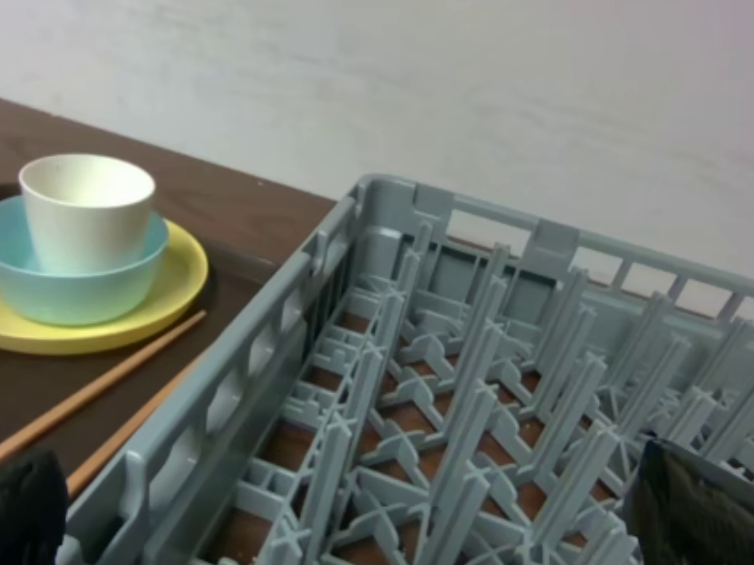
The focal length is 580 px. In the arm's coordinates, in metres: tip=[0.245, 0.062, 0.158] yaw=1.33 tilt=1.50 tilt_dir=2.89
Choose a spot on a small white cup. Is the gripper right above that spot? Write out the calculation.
Small white cup: at (88, 190)
Where the gripper would land: below the image
Error right in the image ≈ -0.151 m
Error up in the image ≈ 0.285 m
Image right, in the arm's axes = (cos(yaw), sin(yaw)) = (cos(1.33), sin(1.33)) = (0.238, 0.971)
Image up, in the arm's axes = (-sin(yaw), cos(yaw)) = (-0.971, 0.238)
Move = error right × image right + error up × image up = -0.151 × (0.238, 0.971) + 0.285 × (-0.971, 0.238) = (-0.313, -0.079) m
New position = tip + move = (0.245, 0.062) + (-0.313, -0.079) = (-0.068, -0.017) m
Length of the move = √((-0.313)² + (-0.079)²) = 0.323 m
Lined up (within 0.02 m)? 0.323 ≥ 0.02, so no
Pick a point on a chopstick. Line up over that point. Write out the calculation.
Chopstick: at (52, 418)
Where the gripper would land: below the image
Error right in the image ≈ -0.126 m
Error up in the image ≈ 0.161 m
Image right, in the arm's axes = (cos(yaw), sin(yaw)) = (cos(1.33), sin(1.33)) = (0.238, 0.971)
Image up, in the arm's axes = (-sin(yaw), cos(yaw)) = (-0.971, 0.238)
Move = error right × image right + error up × image up = -0.126 × (0.238, 0.971) + 0.161 × (-0.971, 0.238) = (-0.186, -0.084) m
New position = tip + move = (0.245, 0.062) + (-0.186, -0.084) = (0.059, -0.022) m
Length of the move = √((-0.186)² + (-0.084)²) = 0.204 m
Lined up before the move (within 0.02 m)? 0.204 ≥ 0.02, so no
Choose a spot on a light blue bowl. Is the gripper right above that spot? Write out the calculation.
Light blue bowl: at (64, 301)
Where the gripper would land: below the image
Error right in the image ≈ -0.146 m
Error up in the image ≈ 0.230 m
Image right, in the arm's axes = (cos(yaw), sin(yaw)) = (cos(1.33), sin(1.33)) = (0.238, 0.971)
Image up, in the arm's axes = (-sin(yaw), cos(yaw)) = (-0.971, 0.238)
Move = error right × image right + error up × image up = -0.146 × (0.238, 0.971) + 0.230 × (-0.971, 0.238) = (-0.258, -0.087) m
New position = tip + move = (0.245, 0.062) + (-0.258, -0.087) = (-0.013, -0.025) m
Length of the move = √((-0.258)² + (-0.087)²) = 0.272 m
Lined up (within 0.02 m)? 0.272 ≥ 0.02, so no
